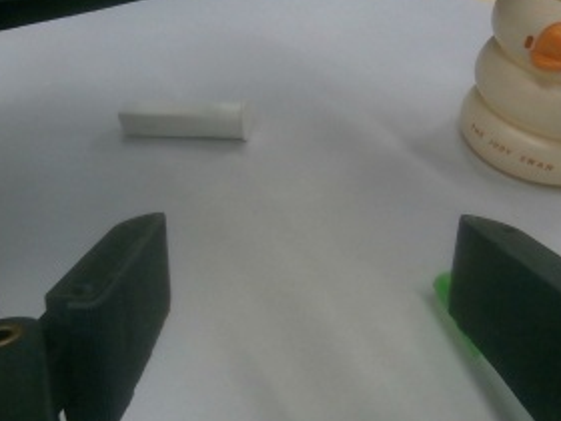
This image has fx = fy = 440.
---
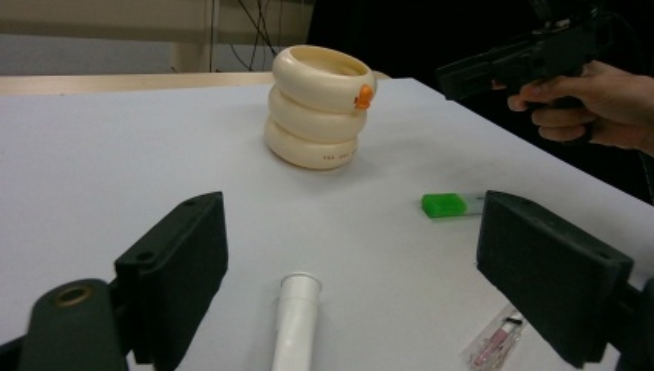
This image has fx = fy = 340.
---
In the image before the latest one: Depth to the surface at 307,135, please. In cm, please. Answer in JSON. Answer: {"answer_cm": 30.6}
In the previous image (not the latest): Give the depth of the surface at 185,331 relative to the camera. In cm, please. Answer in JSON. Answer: {"answer_cm": 20.3}
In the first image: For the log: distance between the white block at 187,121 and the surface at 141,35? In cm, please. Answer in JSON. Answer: {"answer_cm": 18.0}
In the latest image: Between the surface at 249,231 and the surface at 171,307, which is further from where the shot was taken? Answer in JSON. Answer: {"answer": "surface at 249,231"}
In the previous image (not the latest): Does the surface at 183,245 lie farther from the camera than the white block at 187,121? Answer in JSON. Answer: {"answer": false}
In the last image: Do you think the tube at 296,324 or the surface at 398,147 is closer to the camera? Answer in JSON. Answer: {"answer": "tube at 296,324"}
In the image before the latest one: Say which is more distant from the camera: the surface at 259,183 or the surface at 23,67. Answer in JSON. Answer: {"answer": "surface at 23,67"}
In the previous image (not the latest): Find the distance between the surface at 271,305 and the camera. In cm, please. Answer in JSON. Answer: {"answer_cm": 21.2}
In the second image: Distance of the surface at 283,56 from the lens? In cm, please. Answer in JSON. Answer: {"answer_cm": 30.7}
